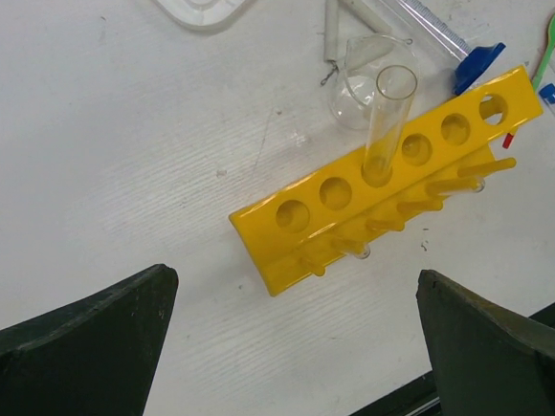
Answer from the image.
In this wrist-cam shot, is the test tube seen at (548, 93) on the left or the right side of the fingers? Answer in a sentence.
The side of the gripper that the test tube seen at (548, 93) is on is the right.
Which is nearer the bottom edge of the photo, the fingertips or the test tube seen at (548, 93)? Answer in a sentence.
The fingertips are nearer the bottom of the photo than the test tube seen at (548, 93).
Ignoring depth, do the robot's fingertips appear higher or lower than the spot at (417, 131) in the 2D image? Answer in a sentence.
The robot's fingertips are lower in the 2D image.
